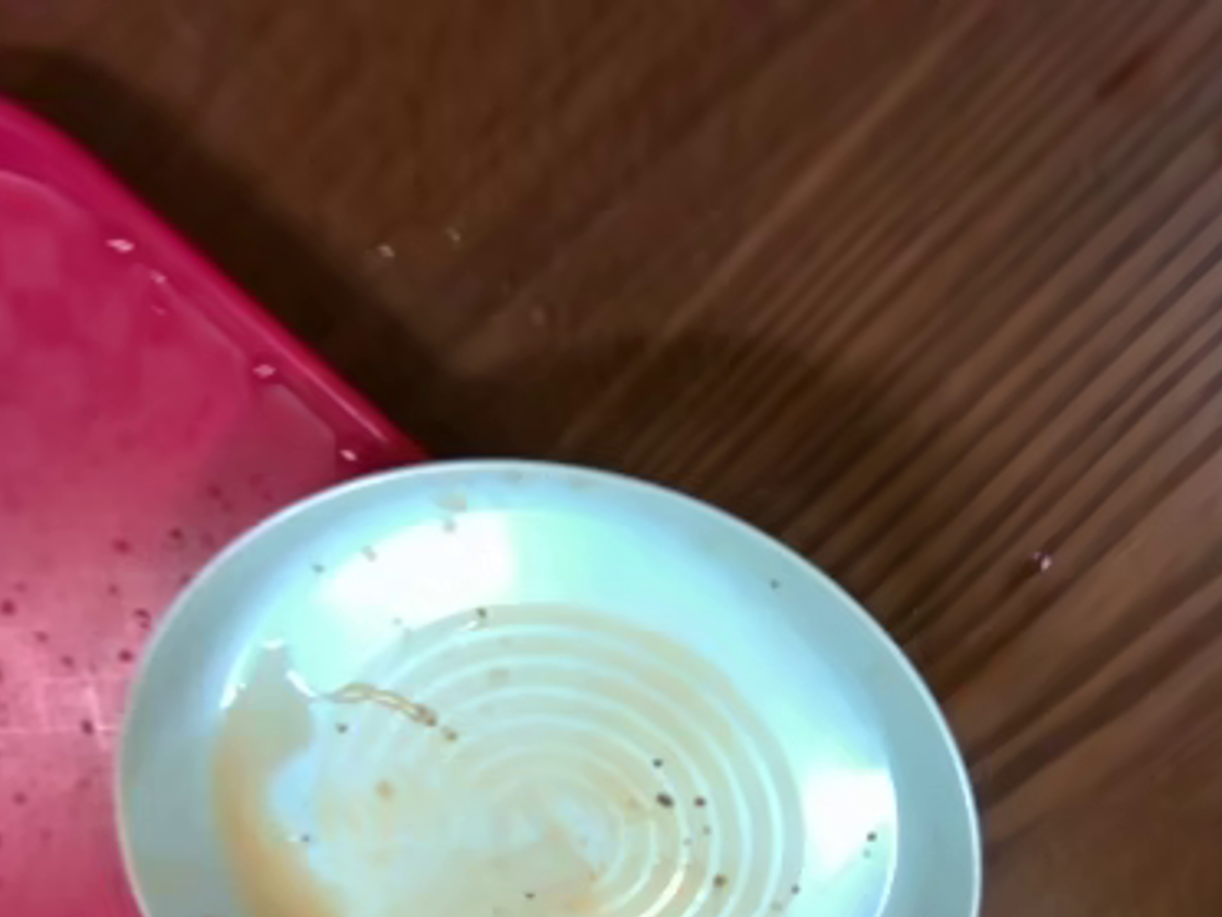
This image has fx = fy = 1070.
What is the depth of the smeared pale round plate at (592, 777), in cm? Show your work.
True size ≈ 18.5 cm
Edges: (123, 821), (973, 821)
Apparent size = 973 - 123 = 850 px
Distance from the camera = focal length · true size / apparent size = 1070 · 18.5 / 850 = 23.3 cm
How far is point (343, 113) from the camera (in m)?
0.211
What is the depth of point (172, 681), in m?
0.225
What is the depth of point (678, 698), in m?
0.236
